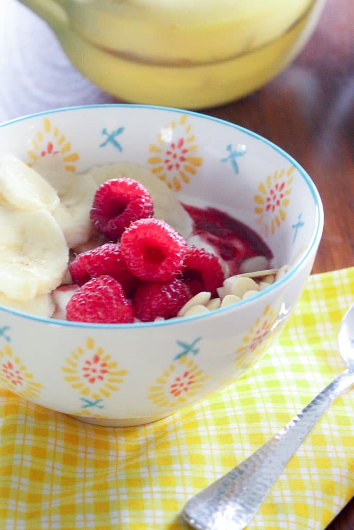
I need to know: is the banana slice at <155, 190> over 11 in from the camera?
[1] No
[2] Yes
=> 2
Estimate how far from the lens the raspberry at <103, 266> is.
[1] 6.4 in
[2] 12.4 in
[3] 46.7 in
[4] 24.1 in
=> 2
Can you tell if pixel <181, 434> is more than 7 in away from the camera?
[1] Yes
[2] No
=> 1
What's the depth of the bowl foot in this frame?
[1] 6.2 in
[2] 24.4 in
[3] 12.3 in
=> 3
